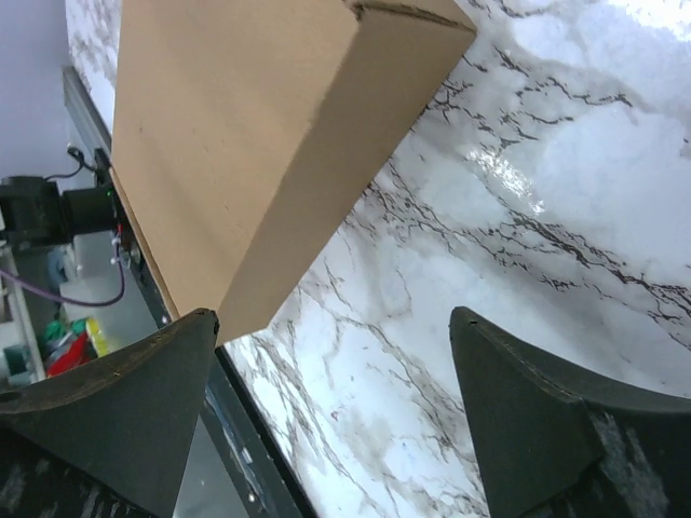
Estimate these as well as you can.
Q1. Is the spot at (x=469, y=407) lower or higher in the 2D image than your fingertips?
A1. lower

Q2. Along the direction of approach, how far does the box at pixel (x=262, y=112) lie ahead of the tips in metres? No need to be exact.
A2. 0.07

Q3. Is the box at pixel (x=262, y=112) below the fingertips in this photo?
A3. no

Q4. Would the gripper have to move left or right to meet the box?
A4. left

